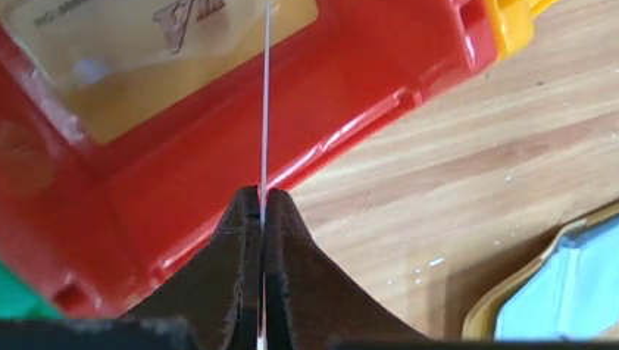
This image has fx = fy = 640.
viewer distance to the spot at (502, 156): 308 millimeters
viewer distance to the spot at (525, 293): 343 millimeters
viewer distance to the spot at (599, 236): 361 millimeters
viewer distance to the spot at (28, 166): 162 millimeters
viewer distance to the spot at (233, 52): 204 millimeters
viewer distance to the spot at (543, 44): 282 millimeters
